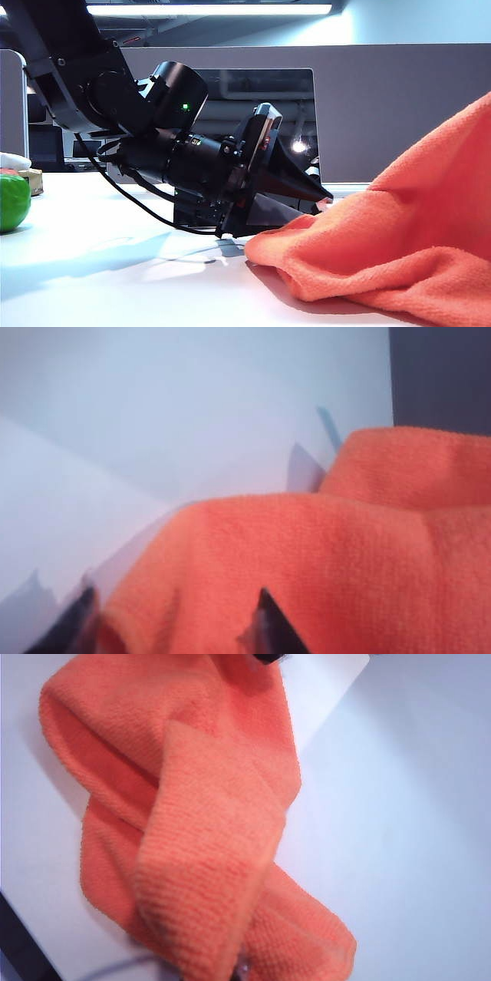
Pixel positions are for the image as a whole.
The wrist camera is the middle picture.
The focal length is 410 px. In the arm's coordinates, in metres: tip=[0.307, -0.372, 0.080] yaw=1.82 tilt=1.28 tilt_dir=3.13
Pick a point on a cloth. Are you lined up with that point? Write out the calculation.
Cloth: pixel (328, 566)
Going straight down, the gripper lands at: (102, 632)
Error right in the picture ≈ 0.072 m
Error up in the picture ≈ 0.031 m
Picture right, in the arm's axes = (cos(yaw), sin(yaw)) = (cos(1.82), sin(1.82)) = (-0.247, 0.969)
Picture up, in the arm's axes = (-sin(yaw), cos(yaw)) = (-0.969, -0.247)
Move = error right × picture right + error up × picture up = 0.072 × (-0.247, 0.969) + 0.031 × (-0.969, -0.247) = (-0.048, 0.062) m
Goal = tip + move = (0.307, -0.372) + (-0.048, 0.062) = (0.259, -0.310) m
Length of the move = √((-0.048)² + 0.062²) = 0.078 m
Lined up (within 0.02 m)? 0.078 ≥ 0.02, so no
